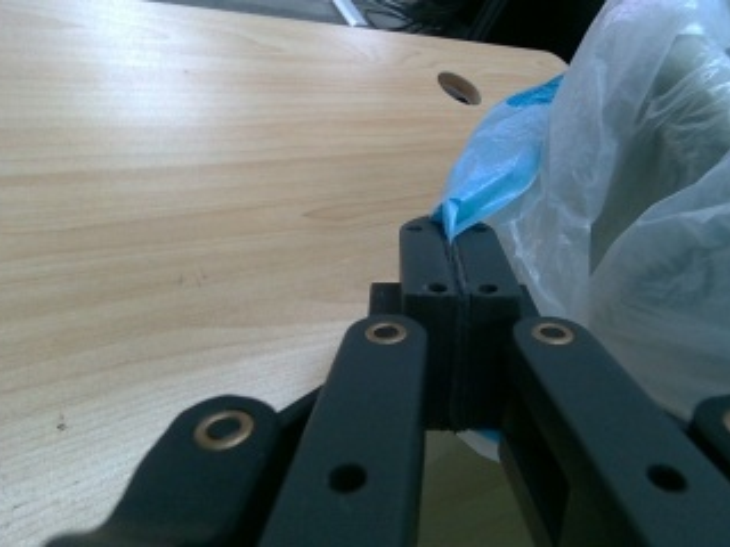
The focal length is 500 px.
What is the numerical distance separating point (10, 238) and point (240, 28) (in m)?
0.250

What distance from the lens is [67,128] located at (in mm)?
279

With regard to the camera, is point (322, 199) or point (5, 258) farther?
point (322, 199)

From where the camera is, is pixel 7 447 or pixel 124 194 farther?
pixel 124 194

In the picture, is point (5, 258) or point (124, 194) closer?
point (5, 258)

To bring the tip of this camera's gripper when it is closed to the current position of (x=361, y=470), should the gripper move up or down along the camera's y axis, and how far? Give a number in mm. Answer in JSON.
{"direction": "down", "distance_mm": 26}

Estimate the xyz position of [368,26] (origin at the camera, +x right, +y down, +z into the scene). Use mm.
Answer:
(16, -903, 1807)

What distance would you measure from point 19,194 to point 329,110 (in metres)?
0.206

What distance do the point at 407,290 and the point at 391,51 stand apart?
0.438m

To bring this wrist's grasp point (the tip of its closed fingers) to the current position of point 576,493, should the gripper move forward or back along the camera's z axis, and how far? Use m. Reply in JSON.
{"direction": "back", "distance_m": 0.052}

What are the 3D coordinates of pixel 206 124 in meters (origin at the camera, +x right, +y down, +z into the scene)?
(-0.098, -0.093, 0.319)

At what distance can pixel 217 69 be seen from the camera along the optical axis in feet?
1.168

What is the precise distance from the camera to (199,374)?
0.225 meters

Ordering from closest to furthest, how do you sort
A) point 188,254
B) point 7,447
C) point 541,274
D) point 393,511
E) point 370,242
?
1. point 393,511
2. point 541,274
3. point 7,447
4. point 188,254
5. point 370,242

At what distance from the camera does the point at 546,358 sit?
69mm

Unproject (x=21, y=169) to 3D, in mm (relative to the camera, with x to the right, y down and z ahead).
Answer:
(-165, -50, 255)

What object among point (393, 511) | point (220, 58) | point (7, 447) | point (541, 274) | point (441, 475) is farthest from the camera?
point (220, 58)

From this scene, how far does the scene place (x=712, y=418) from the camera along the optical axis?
5.7 centimetres

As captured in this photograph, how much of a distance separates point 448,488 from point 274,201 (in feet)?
0.610

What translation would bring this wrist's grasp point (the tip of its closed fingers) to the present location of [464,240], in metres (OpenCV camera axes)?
(0.007, -0.003, 0.003)

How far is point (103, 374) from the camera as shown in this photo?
0.212 meters

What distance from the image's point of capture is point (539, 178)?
0.449 feet

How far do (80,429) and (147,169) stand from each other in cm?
14.4

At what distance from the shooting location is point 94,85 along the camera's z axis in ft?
1.002

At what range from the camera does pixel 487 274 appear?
9.3 cm

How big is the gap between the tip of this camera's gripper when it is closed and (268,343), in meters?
0.157

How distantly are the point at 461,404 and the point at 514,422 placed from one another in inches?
0.51
